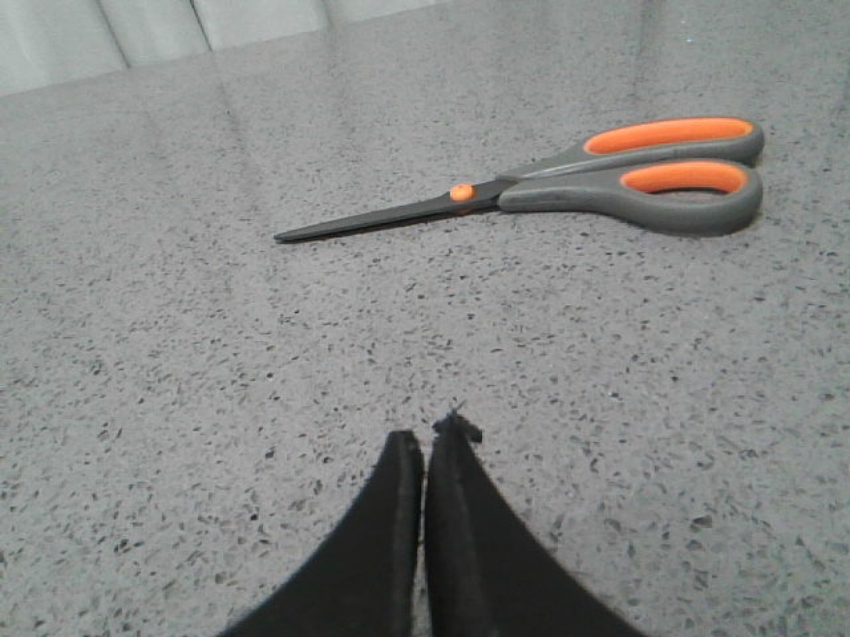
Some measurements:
Q: Please tell me the depth of the scissors seen at (615, 173) as seen from the camera. Answer in m.
A: about 0.259 metres
Q: Sideways, where's the scissors seen at (615, 173) compared to the fingertips? Answer in m.
A: right: 0.077 metres
Q: Using the camera on my hand, how far up or down is the scissors seen at (615, 173) from where I point? Answer in m.
A: up: 0.025 metres
